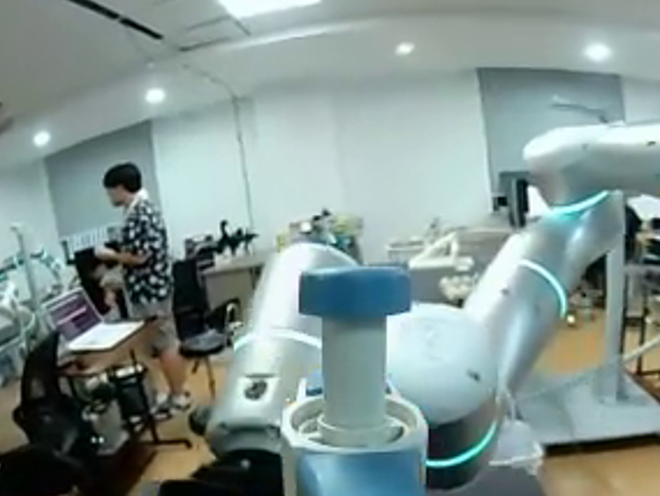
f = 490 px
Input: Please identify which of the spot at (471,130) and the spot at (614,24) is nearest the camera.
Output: The spot at (614,24).
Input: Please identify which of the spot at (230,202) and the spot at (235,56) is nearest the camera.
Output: The spot at (235,56).
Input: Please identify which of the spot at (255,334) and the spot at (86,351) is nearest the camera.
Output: The spot at (255,334).
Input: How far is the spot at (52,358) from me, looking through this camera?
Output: 1.62 meters.
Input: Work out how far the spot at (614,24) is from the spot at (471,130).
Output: 2.11 meters.
